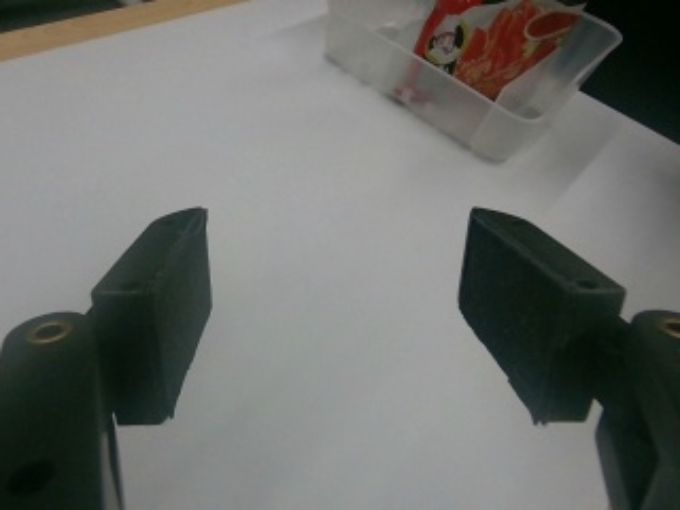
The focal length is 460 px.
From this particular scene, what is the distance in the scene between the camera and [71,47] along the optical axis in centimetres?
38.2

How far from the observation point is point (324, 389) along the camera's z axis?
249mm

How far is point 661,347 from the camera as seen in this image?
0.221 feet

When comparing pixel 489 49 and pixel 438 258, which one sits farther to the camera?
pixel 489 49

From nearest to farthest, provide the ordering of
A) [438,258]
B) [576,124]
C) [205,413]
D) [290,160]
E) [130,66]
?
[205,413] → [438,258] → [290,160] → [130,66] → [576,124]

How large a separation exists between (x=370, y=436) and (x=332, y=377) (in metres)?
0.037

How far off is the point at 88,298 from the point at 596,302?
0.249 metres

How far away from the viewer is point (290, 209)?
32.6 centimetres

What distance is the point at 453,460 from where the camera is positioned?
0.244 m

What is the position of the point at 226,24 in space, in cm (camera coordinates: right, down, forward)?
(-11.7, -23.7, 46.5)

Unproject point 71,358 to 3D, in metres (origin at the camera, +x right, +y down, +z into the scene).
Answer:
(-0.039, 0.015, 0.064)

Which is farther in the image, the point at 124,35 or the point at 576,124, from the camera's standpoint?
the point at 576,124

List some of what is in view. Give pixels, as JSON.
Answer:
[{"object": "tub", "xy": [496, 96]}]

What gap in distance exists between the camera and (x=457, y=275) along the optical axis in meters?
0.325

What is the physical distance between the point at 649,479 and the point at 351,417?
193 millimetres

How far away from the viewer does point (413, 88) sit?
0.419 meters

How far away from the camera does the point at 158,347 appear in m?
0.074

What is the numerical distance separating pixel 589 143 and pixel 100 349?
0.511m
